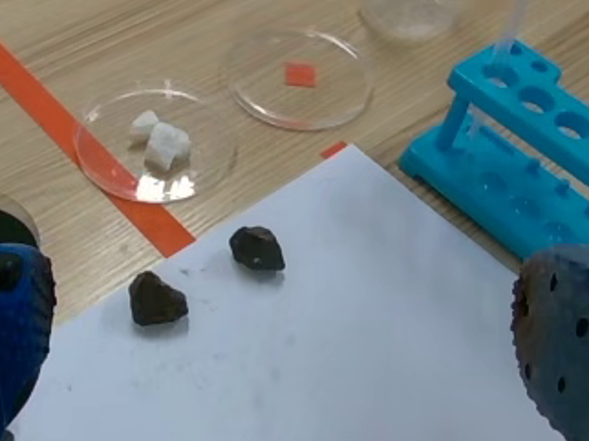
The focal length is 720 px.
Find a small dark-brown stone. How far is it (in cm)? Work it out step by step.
Position in the image: (158, 304)
Edges: (131, 300), (182, 294)
Span in pixels = √((182 − 131)² + (300 − 294)²) = 51 px
Physical span ≈ 2.4 cm
Distance = focal length × physical span / span in pixels = 720 × 2.4 / 51 = 33.9 cm
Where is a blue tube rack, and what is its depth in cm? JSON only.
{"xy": [529, 207], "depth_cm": 38.5}
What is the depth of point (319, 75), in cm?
46.1
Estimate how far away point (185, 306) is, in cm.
34.0
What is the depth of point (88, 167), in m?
0.402
